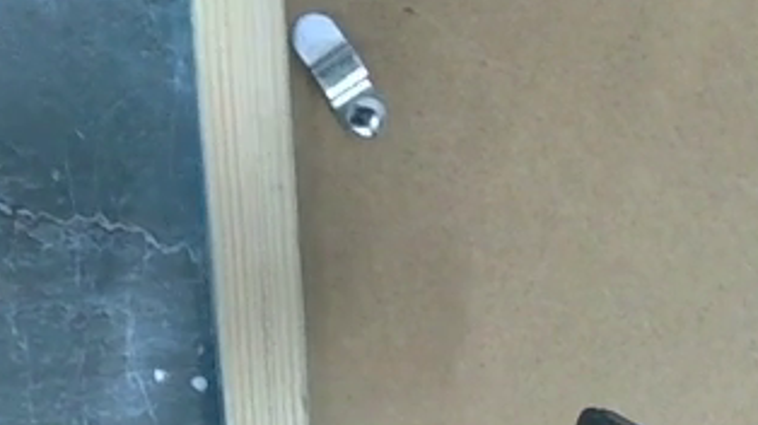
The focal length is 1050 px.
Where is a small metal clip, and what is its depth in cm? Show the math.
Position in the image: (324, 47)
Edge pixels: (303, 15), (376, 131)
Size in pixels = sqrt((376 - 303)^2 + (131 - 15)^2) = 137 px
Physical size: about 2.3 cm
Distance = focal length * physical size / size in pixels = 1050 * 2.3 / 137 = 17.6 cm
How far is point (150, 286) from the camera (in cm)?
18.6
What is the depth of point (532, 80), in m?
0.186
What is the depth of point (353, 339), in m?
0.193
